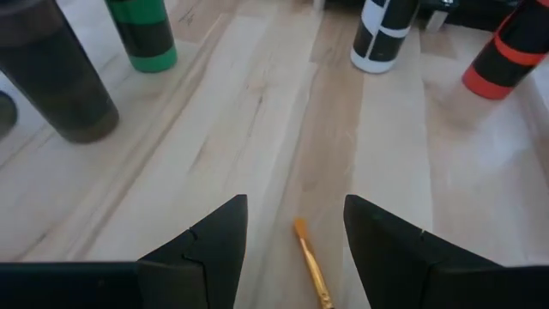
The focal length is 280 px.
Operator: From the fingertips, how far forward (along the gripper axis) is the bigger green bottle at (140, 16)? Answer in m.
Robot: 0.089 m
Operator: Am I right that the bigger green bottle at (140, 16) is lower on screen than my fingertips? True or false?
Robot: false
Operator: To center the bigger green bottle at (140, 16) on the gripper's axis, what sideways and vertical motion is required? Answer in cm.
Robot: left 9.3 cm and up 7.8 cm
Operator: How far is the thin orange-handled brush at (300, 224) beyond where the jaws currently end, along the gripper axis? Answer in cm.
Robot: 2.1 cm
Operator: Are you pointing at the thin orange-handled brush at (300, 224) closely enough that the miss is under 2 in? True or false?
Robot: true
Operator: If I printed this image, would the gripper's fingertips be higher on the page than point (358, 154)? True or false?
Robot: false
